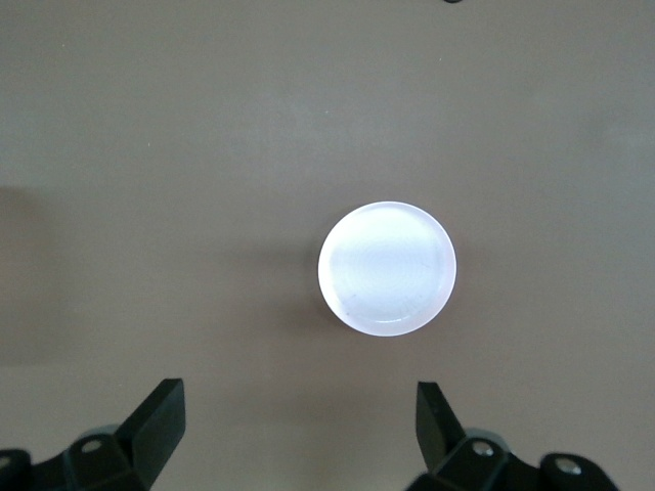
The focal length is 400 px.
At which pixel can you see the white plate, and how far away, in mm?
[387, 269], 547 mm

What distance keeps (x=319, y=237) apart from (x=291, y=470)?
35.9cm

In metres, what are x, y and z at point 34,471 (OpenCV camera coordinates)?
(-0.078, 0.059, 0.104)

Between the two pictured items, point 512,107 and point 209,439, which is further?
point 209,439

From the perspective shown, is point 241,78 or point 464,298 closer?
point 241,78

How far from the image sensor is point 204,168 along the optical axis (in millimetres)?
532

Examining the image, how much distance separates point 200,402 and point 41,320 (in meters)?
0.255

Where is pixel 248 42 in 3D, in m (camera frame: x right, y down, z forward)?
(-0.106, -0.265, 0.509)

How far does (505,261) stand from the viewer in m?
0.550

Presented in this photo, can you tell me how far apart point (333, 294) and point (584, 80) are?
0.436 metres

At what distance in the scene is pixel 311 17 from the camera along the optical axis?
504 millimetres

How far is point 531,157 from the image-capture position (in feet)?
1.736

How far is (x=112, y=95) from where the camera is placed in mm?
519

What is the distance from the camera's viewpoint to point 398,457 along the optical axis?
0.595 metres

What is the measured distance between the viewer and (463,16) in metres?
0.503

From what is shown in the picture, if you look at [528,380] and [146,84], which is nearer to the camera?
[146,84]

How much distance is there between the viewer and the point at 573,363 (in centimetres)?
57.2

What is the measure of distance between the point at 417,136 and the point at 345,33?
0.161 meters
